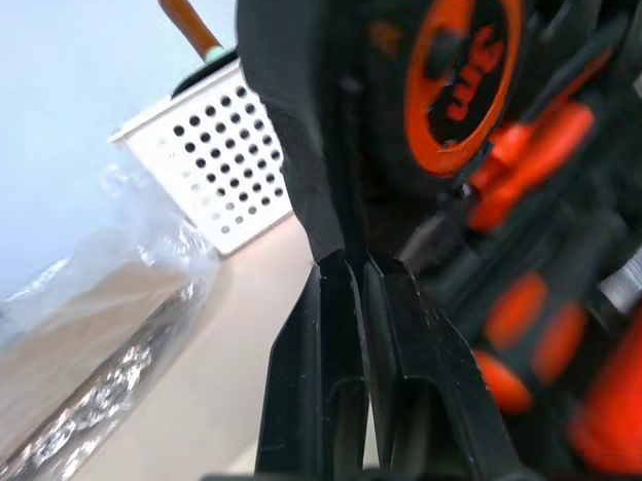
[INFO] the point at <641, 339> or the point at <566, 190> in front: point at <641, 339>
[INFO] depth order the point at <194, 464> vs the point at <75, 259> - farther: point at <75, 259>
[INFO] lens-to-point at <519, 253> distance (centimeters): 14.5
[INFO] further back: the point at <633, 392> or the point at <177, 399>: point at <177, 399>
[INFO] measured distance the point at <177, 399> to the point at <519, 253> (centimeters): 19.7
